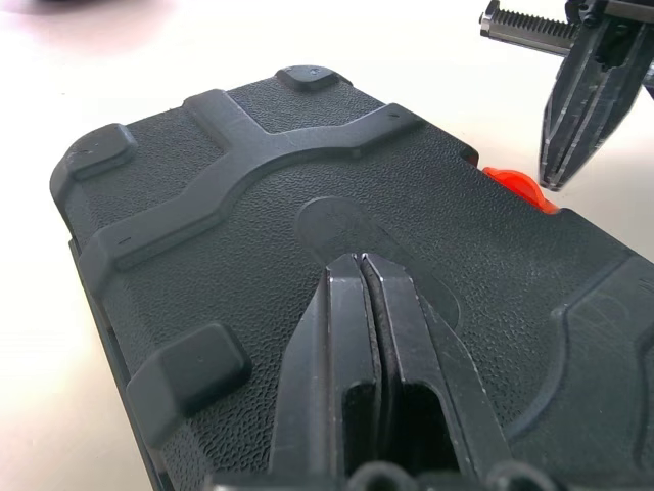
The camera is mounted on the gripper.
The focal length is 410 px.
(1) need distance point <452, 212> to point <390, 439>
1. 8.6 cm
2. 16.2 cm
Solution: 1
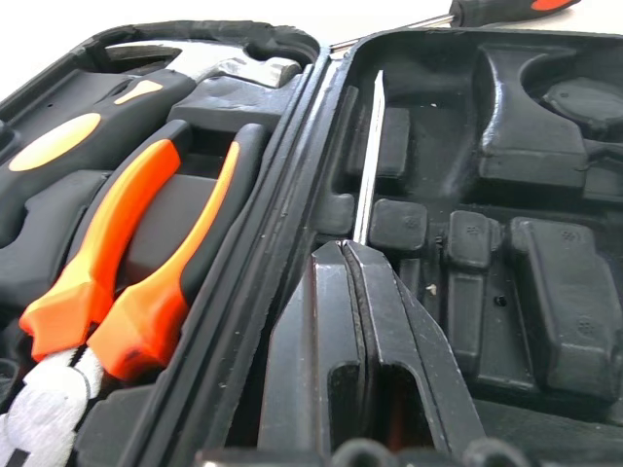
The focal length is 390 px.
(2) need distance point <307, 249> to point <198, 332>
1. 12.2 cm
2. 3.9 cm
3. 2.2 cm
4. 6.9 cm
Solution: 2
